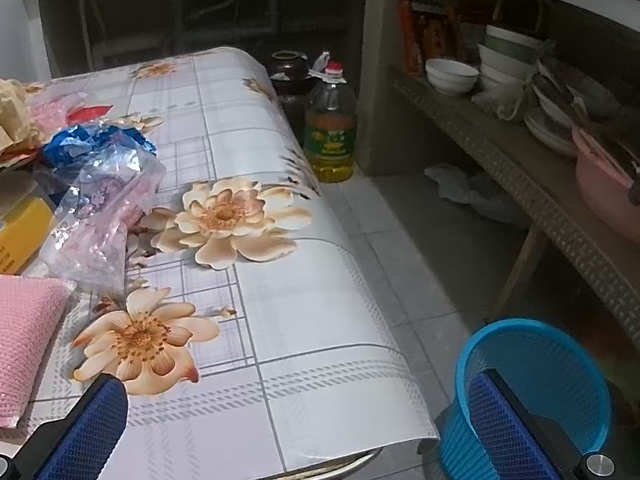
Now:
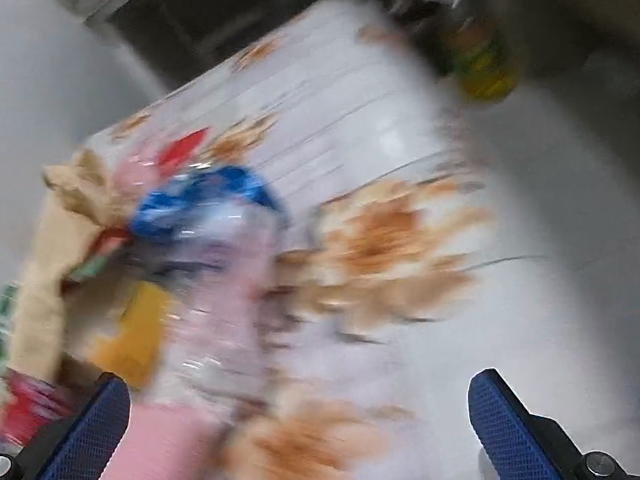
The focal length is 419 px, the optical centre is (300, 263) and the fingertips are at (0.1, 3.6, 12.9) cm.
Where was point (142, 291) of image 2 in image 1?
[31, 203]
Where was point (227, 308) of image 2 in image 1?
[103, 228]
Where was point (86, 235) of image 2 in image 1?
[0, 144]
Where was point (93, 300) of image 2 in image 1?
out of view
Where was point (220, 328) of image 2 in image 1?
[97, 238]
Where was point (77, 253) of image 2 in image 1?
out of view
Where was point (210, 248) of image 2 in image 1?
[105, 178]
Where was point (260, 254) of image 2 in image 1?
[147, 193]
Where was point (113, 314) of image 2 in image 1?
[1, 214]
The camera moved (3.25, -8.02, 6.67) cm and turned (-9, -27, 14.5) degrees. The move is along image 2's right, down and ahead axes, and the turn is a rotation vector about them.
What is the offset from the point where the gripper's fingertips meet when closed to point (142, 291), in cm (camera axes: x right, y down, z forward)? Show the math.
In image 1: (31, 203)
Lens distortion: noticeable, but triangulation still works here
Without the rotation = (31, 203) rotated by (9, 27, -14.5) degrees = (241, 186)
Disparity in y = 186 - 291 = -105 px
Pixels from centre = 186 - 263 = -77 px
Depth = (focal length * move down - pixels from centre * move ahead) / disparity = (419 * (-8.02) - (-77) * 6.67) / (-105) = (-3360.38 - (-513.59)) / (-105) = -2846.79 / (-105) = 27.1 cm
Right of the camera ~ -10.8 cm
Down from the camera ~ 1.9 cm
Offset = (right, down, depth) - fingertips = (-10.8, 1.9, 27.1) - (0.1, 3.6, 12.9) = (-10.9, -1.7, 14.2) cm
Between the fingers? no
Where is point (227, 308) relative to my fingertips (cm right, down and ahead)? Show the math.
In image 1: (103, 228)
Lens distortion: noticeable, but triangulation still works here
Without the rotation = (103, 228) rotated by (9, 27, -14.5) degrees = (300, 190)
Disparity in y = 190 - 308 = -118 px
Pixels from centre = 190 - 263 = -73 px
Depth = (focal length * move down - pixels from centre * move ahead) / disparity = (419 * (-8.02) - (-73) * 6.67) / (-118) = (-3360.38 - (-486.91)) / (-118) = -2873.47 / (-118) = 24.4 cm
Right of the camera = (x - centre x) * depth / focal length = (227 - 300) * 24.4 / 419 = -4.3 cm
Down from the camera = (y - centre y) * depth / focal length = (308 - 263) * 24.4 / 419 = 2.6 cm
Offset = (right, down, depth) - fingertips = (-4.3, 2.6, 24.4) - (0.1, 3.6, 12.9) = (-4.4, -1.0, 11.5) cm
Between the fingers? no
